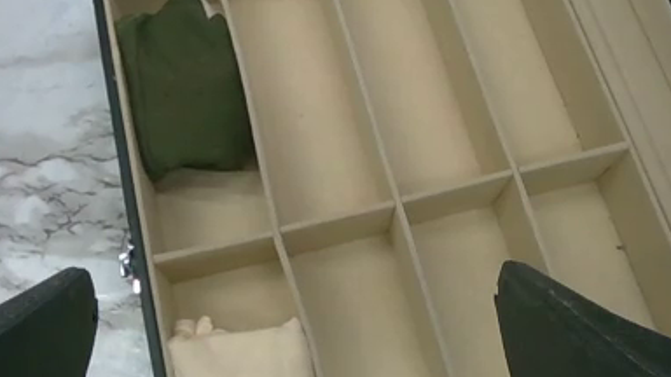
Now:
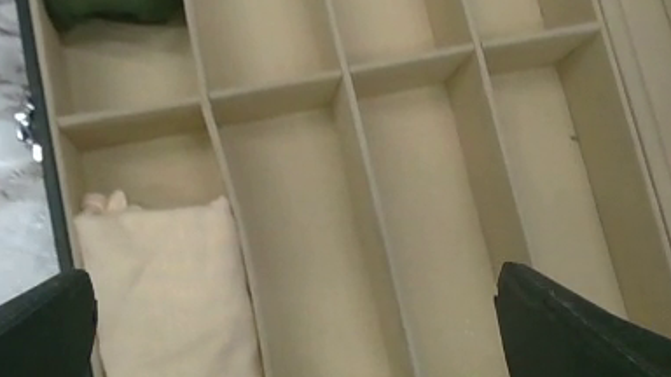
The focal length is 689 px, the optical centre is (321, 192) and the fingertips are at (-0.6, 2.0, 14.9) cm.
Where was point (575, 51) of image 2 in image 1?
[610, 168]
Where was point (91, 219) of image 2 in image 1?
[182, 342]
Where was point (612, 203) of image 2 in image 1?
[663, 307]
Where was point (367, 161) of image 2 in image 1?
[421, 280]
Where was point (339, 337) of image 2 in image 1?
out of view
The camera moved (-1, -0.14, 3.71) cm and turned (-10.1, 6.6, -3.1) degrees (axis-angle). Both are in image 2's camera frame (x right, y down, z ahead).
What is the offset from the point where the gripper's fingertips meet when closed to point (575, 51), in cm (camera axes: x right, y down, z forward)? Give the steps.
Match in image 1: (610, 168)
Lens distortion: small
Corrected for the turn = (610, 168) rotated by (10.1, -6.6, 3.1) degrees = (529, 61)
Parallax in x = 529 - 575 = -46 px
Pixels from centre = 529 - 321 = 208 px
Depth = (focal length * move right - pixels from centre * move ahead) / parallax = (689 * (-1) - 208 * 3.71) / (-46) = (-689 - 771.68) / (-46) = -1460.68 / (-46) = 31.8 cm
Right of the camera = (x - centre x) * depth / focal length = (575 - 321) * 31.8 / 689 = 11.7 cm
Down from the camera = (y - centre y) * depth / focal length = (51 - 192) * 31.8 / 689 = -6.5 cm
Offset = (right, down, depth) - fingertips = (11.7, -6.5, 31.8) - (-0.6, 2.0, 14.9) = (12.3, -8.5, 16.9) cm
Between the fingers? no
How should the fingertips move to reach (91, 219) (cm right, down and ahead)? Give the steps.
Match in image 1: (182, 342)
Lens distortion: small
Corrected for the turn = (182, 342) rotated by (10.1, -6.6, 3.1) degrees = (96, 211)
Parallax in y = 211 - 219 = -8 px, too small to triangulate
Depth by eye ≈ 25.8 cm
Right of the camera = (x - centre x) * depth / focal length = (91 - 321) * 25.8 / 689 = -8.6 cm
Down from the camera = (y - centre y) * depth / focal length = (219 - 192) * 25.8 / 689 = 1.0 cm
Offset = (right, down, depth) - fingertips = (-8.6, 1.0, 25.8) - (-0.6, 2.0, 14.9) = (-8.0, -1.0, 10.9) cm
Between the fingers? no
